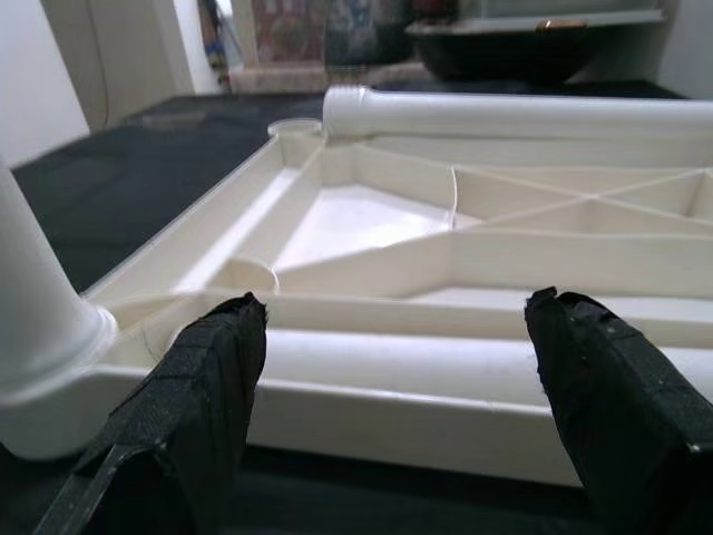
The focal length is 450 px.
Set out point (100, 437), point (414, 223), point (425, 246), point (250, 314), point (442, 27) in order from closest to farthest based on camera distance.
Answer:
point (100, 437), point (250, 314), point (425, 246), point (414, 223), point (442, 27)

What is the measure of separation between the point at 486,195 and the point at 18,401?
271 mm

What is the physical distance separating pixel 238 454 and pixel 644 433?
0.065 meters

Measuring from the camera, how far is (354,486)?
0.486 ft

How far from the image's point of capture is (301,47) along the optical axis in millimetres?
1033

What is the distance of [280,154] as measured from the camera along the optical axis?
1.345ft

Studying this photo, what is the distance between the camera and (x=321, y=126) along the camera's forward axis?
0.414 m

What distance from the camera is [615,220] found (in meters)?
0.256

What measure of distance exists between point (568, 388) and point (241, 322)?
0.064 m

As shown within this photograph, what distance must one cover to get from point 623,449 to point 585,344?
18mm

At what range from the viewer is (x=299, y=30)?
1015 mm

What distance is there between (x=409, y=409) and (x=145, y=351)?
4.14 inches

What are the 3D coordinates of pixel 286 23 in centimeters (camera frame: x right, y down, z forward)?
(-15.7, -53.7, 101.1)

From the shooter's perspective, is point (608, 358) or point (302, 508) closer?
point (608, 358)

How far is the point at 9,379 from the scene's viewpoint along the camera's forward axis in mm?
141

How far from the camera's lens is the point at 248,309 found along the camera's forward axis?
0.316 feet

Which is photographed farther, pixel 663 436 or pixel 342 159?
pixel 342 159

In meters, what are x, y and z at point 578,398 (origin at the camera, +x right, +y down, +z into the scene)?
(0.040, 0.025, 0.080)

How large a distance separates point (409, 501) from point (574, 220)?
189 millimetres

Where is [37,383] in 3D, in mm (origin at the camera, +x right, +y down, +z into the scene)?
(-105, 40, 146)

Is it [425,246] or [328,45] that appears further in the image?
[328,45]

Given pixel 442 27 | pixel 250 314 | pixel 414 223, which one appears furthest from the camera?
pixel 442 27

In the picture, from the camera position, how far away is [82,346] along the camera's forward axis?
0.159 metres
